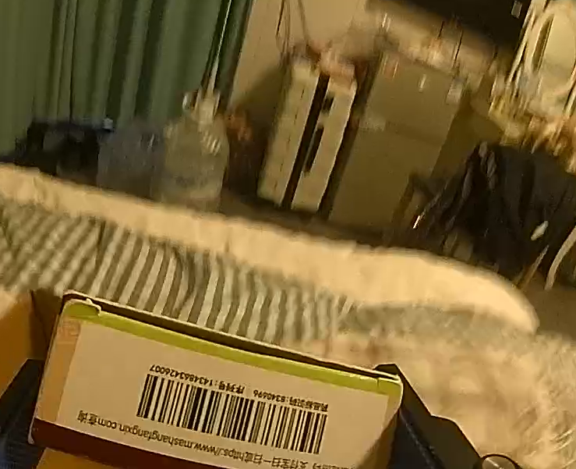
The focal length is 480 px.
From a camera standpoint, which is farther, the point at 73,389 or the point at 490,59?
the point at 490,59

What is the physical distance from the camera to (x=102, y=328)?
8.5 centimetres

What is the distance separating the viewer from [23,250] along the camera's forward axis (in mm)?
445

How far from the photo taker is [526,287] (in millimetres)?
2189

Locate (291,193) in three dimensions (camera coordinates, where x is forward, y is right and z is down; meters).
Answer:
(2.039, 0.014, -0.174)

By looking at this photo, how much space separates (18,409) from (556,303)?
253.3 centimetres

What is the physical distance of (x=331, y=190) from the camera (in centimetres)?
207.2

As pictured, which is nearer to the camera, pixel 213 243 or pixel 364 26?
pixel 213 243

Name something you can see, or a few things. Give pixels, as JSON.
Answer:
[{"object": "bed", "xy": [291, 276]}]

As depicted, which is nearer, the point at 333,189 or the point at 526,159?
the point at 526,159

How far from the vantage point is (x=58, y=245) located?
18.86 inches

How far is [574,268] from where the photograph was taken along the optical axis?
2.296 metres

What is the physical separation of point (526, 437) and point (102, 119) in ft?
7.722

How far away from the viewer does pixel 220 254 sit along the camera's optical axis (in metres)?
0.684

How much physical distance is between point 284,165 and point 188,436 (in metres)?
1.914

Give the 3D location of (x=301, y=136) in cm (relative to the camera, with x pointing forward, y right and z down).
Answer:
(190.0, 5.8, -38.7)

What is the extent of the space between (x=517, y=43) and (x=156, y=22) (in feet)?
5.771

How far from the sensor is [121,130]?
1994 mm
